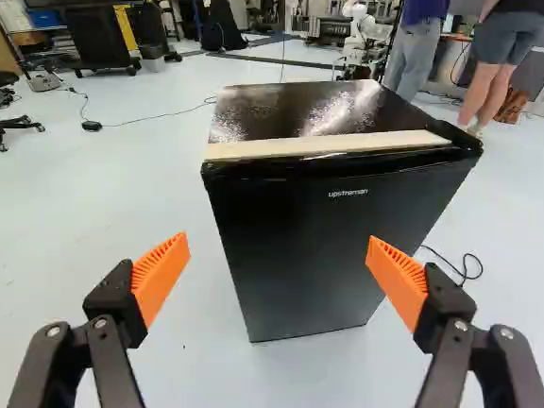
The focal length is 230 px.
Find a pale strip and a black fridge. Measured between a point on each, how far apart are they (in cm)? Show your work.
Pale strip: pixel (310, 145), depth ~ 38.7 cm
Black fridge: pixel (315, 167), depth ~ 36.5 cm
Offset in the image plane ~ 4.0 cm
Depth offset = 38.7 - 36.5 = 2.2 cm
Total distance = sqrt(offset in the image plane**2 + depth offset**2) = sqrt(4.0**2 + 2.2**2) = 4.6 cm
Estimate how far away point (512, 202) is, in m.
1.456
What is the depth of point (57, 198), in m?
1.453
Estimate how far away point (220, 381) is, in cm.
77.0
